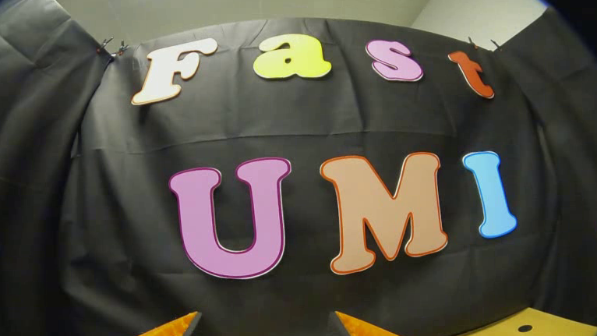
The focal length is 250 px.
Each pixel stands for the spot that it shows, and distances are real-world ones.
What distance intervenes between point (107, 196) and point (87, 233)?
13.9cm

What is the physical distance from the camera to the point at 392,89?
2.206 feet

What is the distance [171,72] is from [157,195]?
0.472m

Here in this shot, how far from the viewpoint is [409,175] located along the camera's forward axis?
0.604 meters

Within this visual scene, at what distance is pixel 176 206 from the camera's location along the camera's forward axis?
0.566 m

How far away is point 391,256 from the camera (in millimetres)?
559

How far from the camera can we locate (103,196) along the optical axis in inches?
21.32

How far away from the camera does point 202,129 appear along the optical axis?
62.9cm

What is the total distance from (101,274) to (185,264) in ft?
0.894

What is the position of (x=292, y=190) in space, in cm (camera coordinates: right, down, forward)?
(-1.3, 5.9, 57.4)

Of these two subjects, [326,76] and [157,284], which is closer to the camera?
[157,284]

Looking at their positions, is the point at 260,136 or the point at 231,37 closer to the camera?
the point at 260,136

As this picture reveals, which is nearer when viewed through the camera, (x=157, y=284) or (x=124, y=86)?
(x=157, y=284)

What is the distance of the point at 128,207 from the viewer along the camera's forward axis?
54.6cm

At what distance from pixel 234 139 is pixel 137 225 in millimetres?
363

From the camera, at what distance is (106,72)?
2.283 feet

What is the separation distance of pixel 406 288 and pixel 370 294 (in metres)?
0.103

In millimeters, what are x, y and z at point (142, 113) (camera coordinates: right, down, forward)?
(-468, -212, 647)

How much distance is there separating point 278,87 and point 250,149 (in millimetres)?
221

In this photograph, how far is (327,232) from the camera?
1.838 ft

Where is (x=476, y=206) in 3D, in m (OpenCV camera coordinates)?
(0.537, 0.099, 0.603)
